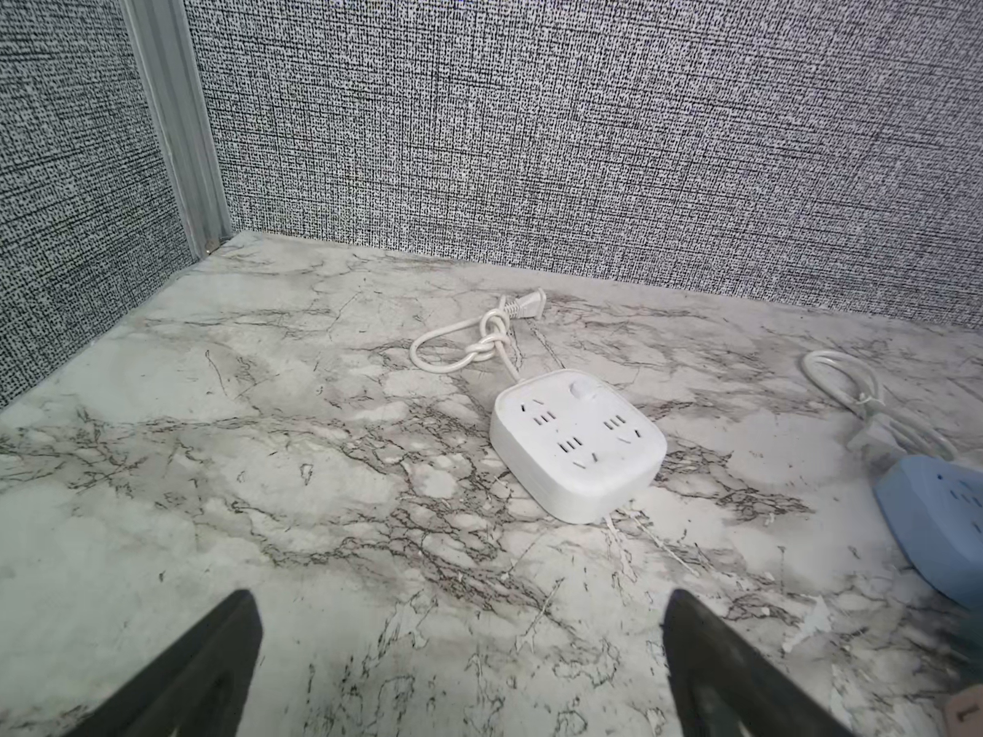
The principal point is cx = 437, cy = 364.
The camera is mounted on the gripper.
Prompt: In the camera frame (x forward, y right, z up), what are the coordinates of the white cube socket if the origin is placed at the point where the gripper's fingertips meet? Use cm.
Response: (17.0, 7.7, 1.2)

